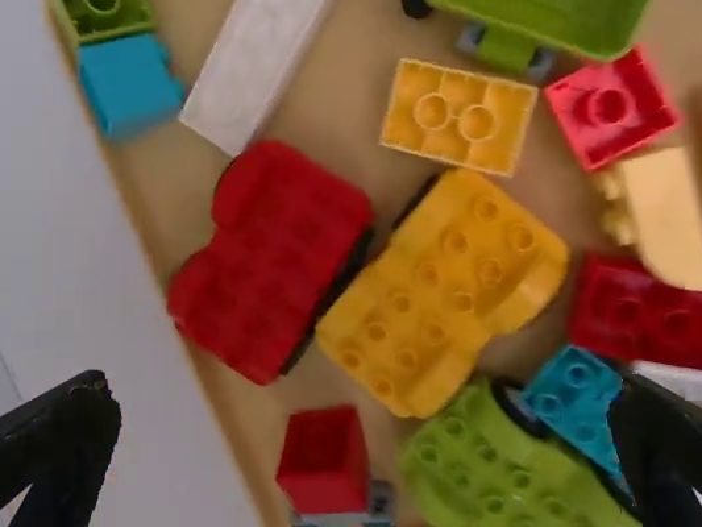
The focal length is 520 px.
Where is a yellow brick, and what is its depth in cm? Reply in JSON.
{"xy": [459, 116], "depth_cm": 18.2}
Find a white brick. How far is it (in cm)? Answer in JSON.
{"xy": [270, 28], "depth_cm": 20.1}
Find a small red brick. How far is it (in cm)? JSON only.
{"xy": [611, 108], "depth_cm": 17.4}
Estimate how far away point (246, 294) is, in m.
0.212
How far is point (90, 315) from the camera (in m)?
0.268
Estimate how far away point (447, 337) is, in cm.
19.3
